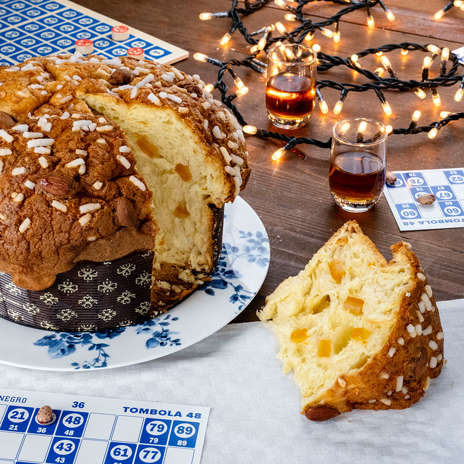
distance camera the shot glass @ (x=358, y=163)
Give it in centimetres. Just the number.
69.4

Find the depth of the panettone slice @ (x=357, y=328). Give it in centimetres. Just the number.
56.1

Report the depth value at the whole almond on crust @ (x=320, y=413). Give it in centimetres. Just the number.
54.5

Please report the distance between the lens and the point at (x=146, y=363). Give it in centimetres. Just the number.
58.2

